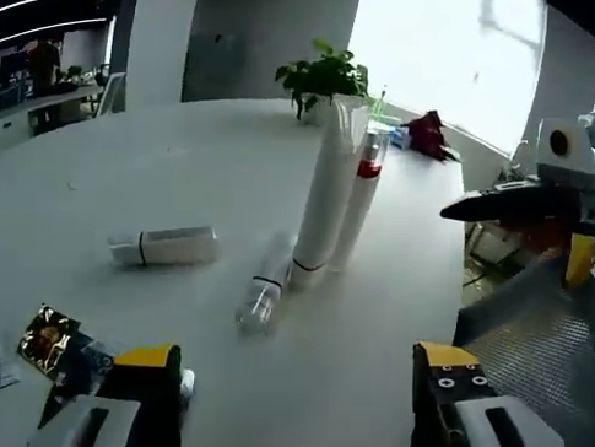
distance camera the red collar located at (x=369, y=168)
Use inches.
about 9.0 in

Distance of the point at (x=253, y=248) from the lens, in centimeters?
about 30.1 cm

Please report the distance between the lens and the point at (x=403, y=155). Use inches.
about 35.4 in

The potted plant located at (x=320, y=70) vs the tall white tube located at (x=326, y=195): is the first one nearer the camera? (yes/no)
no

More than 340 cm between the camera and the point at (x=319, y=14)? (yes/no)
no

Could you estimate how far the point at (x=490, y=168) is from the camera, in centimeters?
about 175.2 cm

